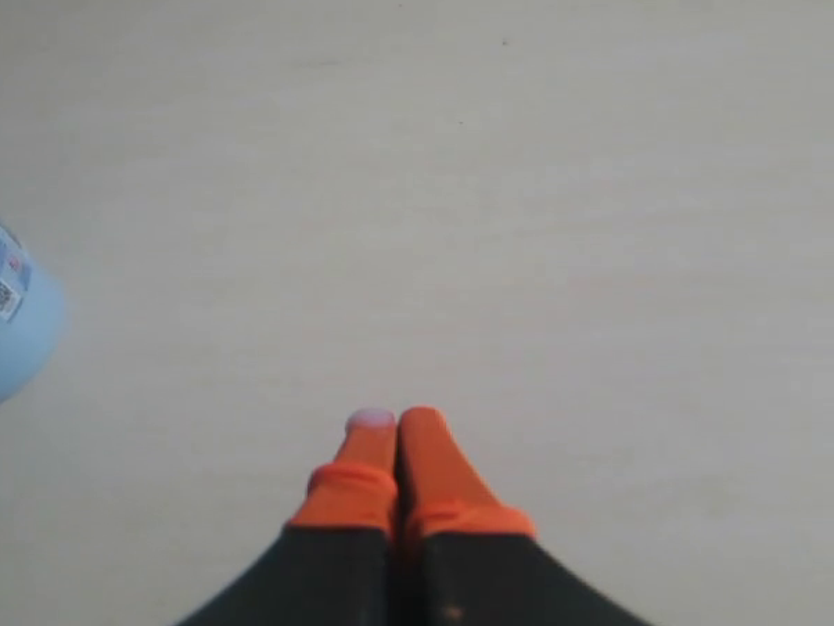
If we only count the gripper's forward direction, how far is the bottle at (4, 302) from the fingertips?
0.176 metres
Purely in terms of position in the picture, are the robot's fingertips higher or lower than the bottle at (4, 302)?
lower
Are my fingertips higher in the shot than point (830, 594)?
yes
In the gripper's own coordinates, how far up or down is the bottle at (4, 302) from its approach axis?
0.043 metres down
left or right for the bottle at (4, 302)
left
